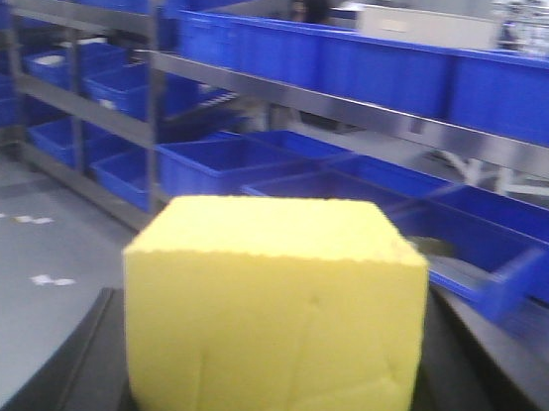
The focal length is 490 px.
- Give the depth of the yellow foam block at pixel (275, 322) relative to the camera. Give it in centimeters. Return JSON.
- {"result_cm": 8.2}
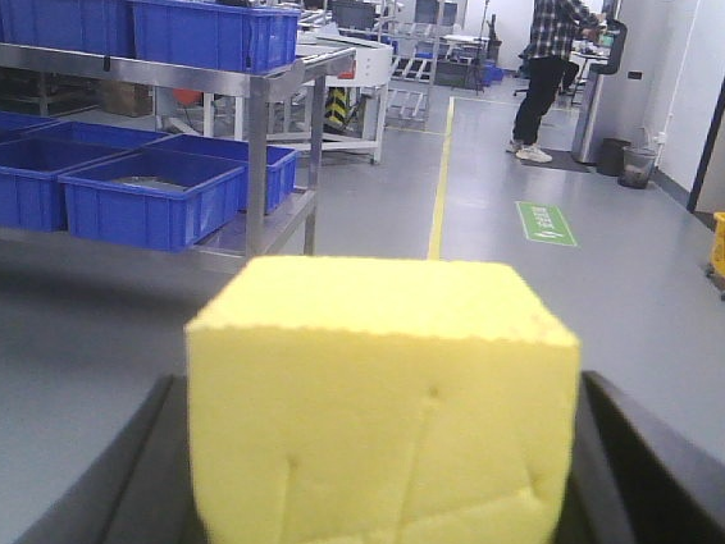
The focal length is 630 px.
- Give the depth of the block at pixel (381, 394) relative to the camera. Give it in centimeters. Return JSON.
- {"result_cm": 7.5}
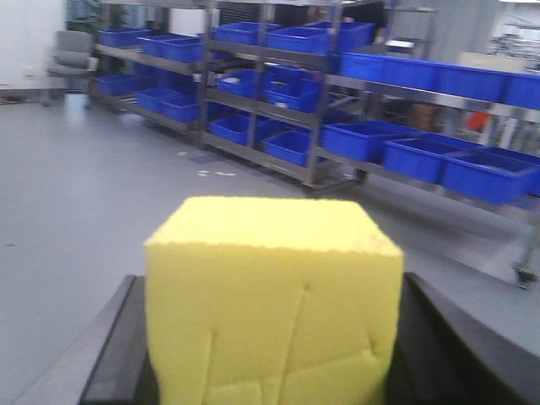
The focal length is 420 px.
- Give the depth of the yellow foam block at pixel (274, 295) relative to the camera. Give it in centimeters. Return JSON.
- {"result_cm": 8.2}
